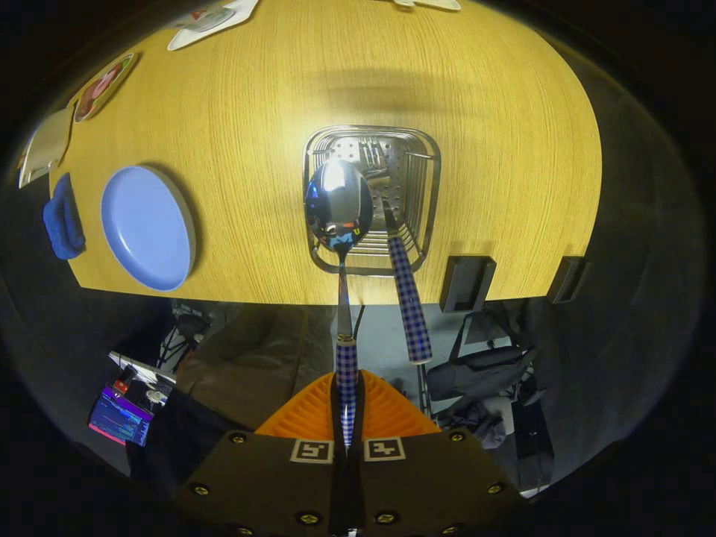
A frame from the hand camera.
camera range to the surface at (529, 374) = 81.2 cm
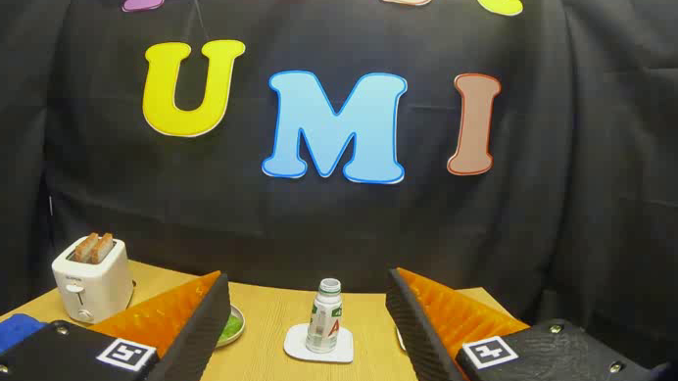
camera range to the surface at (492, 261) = 81.1 cm
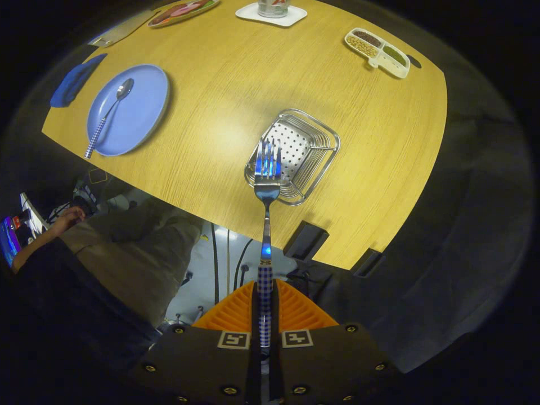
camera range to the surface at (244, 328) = 7.3 cm
